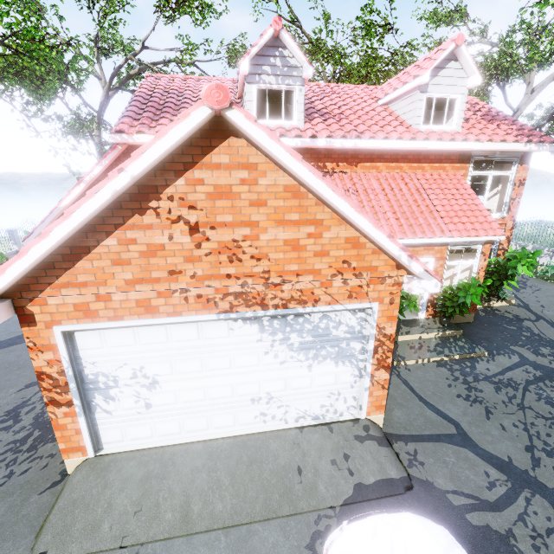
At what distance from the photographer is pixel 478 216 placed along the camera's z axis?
949 centimetres

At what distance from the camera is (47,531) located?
4.04m

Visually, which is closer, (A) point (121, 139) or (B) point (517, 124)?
(A) point (121, 139)

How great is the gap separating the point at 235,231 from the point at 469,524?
18.5 feet

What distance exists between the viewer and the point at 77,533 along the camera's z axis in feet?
13.1

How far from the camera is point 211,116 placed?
140 inches

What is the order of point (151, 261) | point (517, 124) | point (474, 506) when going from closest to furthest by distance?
point (151, 261) < point (474, 506) < point (517, 124)

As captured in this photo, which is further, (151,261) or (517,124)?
(517,124)

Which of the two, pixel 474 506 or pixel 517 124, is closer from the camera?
pixel 474 506

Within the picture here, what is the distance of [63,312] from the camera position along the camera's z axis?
13.4 feet

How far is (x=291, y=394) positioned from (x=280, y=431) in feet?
2.51

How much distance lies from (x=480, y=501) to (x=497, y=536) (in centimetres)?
48

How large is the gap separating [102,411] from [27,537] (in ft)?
5.78

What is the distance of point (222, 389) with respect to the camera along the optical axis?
504 centimetres

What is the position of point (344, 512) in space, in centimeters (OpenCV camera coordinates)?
(104, 367, 431)

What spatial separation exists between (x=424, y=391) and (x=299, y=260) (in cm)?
515

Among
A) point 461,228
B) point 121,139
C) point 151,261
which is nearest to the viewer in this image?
point 151,261

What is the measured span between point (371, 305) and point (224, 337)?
2618mm

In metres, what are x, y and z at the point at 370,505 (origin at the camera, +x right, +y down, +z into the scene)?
(1.48, 3.64, 4.42)

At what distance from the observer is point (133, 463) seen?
15.7 ft

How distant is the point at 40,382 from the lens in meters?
4.33

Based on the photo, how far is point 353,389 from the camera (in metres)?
5.55

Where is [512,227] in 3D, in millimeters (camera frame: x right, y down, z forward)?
(10102, -2139, 11906)
